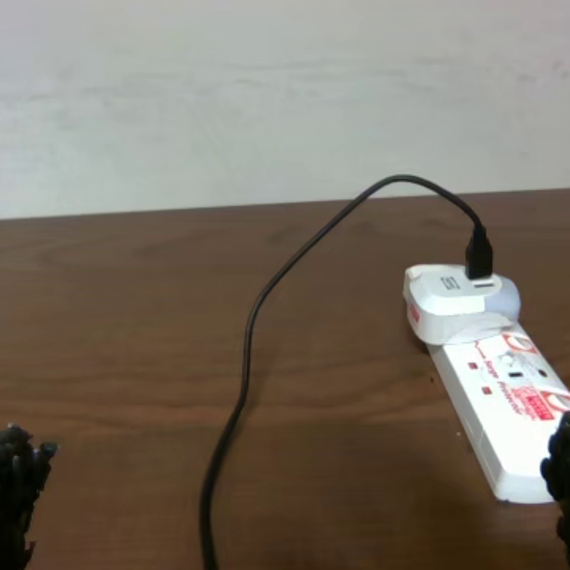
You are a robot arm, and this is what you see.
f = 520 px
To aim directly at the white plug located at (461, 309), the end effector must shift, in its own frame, down.
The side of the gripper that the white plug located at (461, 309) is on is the right.
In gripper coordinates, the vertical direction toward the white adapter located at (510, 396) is down.
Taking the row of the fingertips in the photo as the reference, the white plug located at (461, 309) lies above it.
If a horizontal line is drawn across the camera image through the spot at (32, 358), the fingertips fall below it.
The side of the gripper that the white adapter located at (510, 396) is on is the right.
